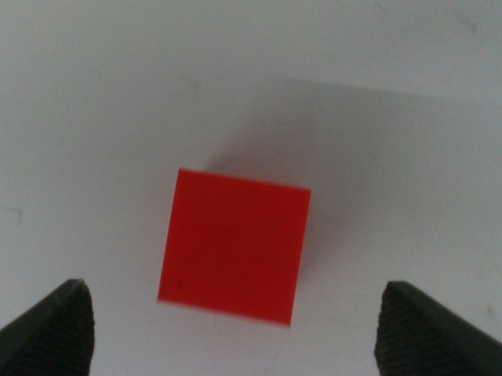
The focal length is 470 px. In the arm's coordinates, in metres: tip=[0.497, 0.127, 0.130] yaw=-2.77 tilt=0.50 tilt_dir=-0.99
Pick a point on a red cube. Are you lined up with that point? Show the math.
Red cube: pixel (234, 248)
Where the gripper would land: (242, 299)
Gap right in the image: about -0.003 m
Gap up in the image: about 0.018 m
Image right, in the arm's axes = (cos(yaw), sin(yaw)) = (cos(-2.77), sin(-2.77)) = (-0.932, -0.363)
Image up, in the arm's axes = (-sin(yaw), cos(yaw)) = (0.363, -0.932)
Move = gap right * image right + gap up * image up = -0.003 * (-0.932, -0.363) + 0.018 * (0.363, -0.932) = (0.009, -0.016) m
Target = tip + move = (0.497, 0.127) + (0.009, -0.016) = (0.506, 0.111) m
Length of the move = sqrt(0.009^2 + (-0.016)^2) = 0.018 m
Lined up (within 0.02 m)? 0.018 < 0.02, so yes
